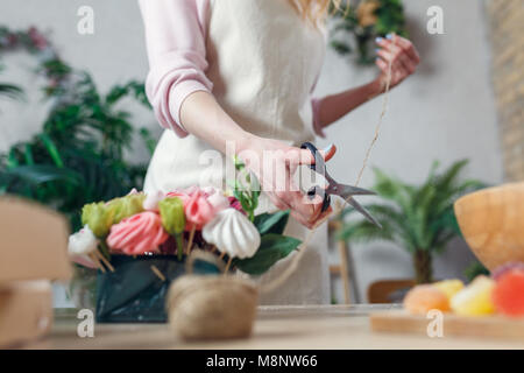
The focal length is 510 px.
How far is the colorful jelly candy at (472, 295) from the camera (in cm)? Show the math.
Edges: (450, 305), (494, 305)
Actual size ≈ 2.7 cm
Size in the image = 494 - 450 = 44 px
Distance = focal length · actual size / size in the image = 510 · 2.7 / 44 = 31.3 cm
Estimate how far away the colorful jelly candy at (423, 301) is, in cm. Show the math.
Edges: (403, 303), (449, 299)
Actual size ≈ 3.0 cm
Size in the image = √((449 - 403)² + (303 - 299)²) = 46 px
Distance = focal length · actual size / size in the image = 510 · 3.0 / 46 = 33.3 cm
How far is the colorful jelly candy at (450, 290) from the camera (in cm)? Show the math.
Edges: (433, 284), (464, 286)
Actual size ≈ 2.2 cm
Size in the image = √((464 - 433)² + (286 - 284)²) = 31 px
Distance = focal length · actual size / size in the image = 510 · 2.2 / 31 = 36.2 cm
